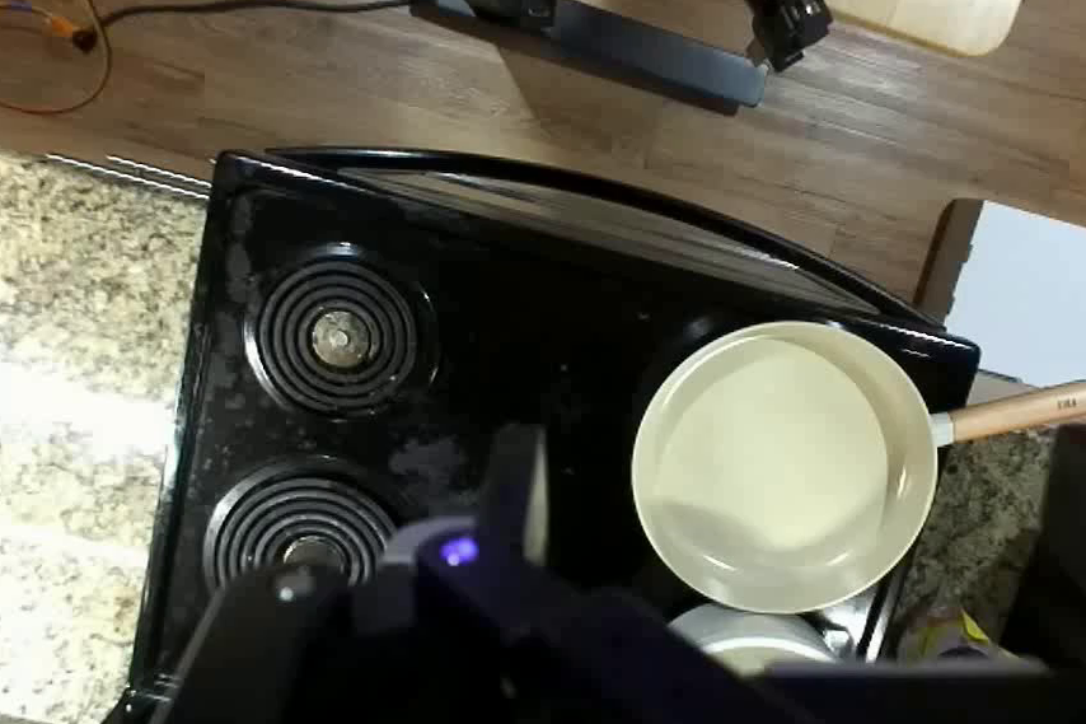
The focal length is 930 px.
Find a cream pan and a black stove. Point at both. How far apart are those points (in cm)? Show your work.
Cream pan: pixel (780, 462), depth ~ 83.0 cm
Black stove: pixel (520, 295), depth ~ 79.0 cm
Offset in the image plane ~ 26.9 cm
Depth offset = 83.0 - 79.0 = 4.0 cm
Total distance = sqrt(offset in the image plane**2 + depth offset**2) = sqrt(26.9**2 + 4.0**2) = 27.2 cm
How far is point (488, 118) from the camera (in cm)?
203.2
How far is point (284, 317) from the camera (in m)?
0.783
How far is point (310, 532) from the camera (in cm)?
82.3
